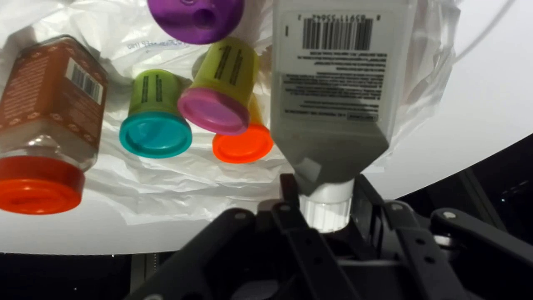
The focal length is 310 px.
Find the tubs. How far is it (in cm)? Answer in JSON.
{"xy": [156, 135], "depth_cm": 22.5}
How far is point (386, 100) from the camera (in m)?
0.13
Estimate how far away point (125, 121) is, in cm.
21.2
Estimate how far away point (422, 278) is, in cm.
7.8
